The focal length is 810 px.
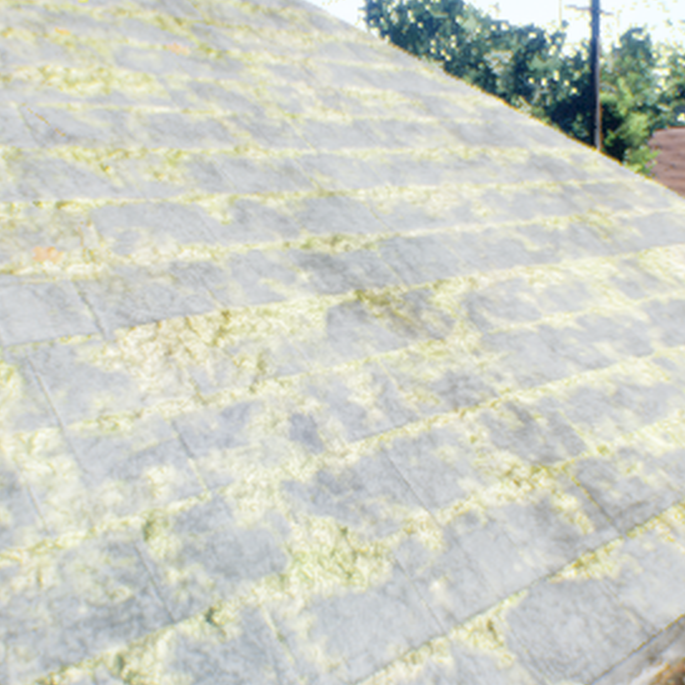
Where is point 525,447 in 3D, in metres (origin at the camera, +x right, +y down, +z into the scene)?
(0.72, 0.41, 3.18)

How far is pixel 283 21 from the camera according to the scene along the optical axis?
5472 mm

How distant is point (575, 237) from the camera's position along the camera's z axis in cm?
477

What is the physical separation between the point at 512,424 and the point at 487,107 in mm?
3269

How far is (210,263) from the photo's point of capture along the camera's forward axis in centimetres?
325

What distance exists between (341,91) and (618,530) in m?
3.16

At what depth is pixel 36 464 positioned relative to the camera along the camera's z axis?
2.28 m

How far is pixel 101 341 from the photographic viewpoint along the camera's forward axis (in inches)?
107

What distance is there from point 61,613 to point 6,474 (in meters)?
0.44

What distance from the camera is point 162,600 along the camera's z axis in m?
2.14

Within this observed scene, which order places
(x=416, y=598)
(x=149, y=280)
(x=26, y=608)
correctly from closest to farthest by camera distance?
1. (x=26, y=608)
2. (x=416, y=598)
3. (x=149, y=280)

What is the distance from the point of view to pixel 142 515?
2.30 m

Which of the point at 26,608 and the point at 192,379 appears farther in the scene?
the point at 192,379

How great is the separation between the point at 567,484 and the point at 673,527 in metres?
0.47

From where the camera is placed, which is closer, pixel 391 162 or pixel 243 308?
pixel 243 308

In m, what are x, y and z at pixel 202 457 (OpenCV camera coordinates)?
(-0.44, 0.36, 2.53)

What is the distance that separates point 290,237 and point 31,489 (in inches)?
69.2

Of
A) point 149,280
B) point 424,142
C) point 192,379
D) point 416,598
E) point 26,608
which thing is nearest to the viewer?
point 26,608

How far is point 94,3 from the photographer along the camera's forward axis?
14.9ft

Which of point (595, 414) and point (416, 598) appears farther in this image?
point (595, 414)

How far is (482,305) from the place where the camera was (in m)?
3.82

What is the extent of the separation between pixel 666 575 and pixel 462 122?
3.39 m

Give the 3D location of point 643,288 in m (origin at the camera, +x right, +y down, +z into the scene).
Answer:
(1.72, -0.31, 4.63)
